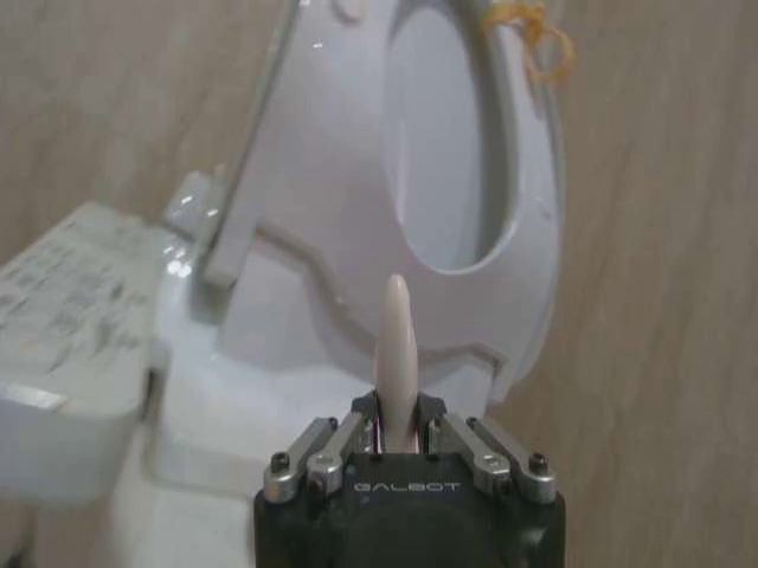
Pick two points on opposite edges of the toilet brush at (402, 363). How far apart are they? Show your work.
Real span ≈ 2.0 cm
Edge pixels: (376, 363), (418, 363)
Apparent span = 418 - 376 = 42 px
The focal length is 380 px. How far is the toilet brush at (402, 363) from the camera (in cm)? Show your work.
Depth = focal length * real span / apparent span = 380 * 2.0 / 42 = 18.1 cm
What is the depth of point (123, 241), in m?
0.303
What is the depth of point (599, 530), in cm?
61.8
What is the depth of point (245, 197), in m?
0.300
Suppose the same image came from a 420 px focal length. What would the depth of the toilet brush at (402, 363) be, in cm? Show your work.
Depth = focal length * real span / apparent span = 420 * 2.0 / 42 = 20.0 cm
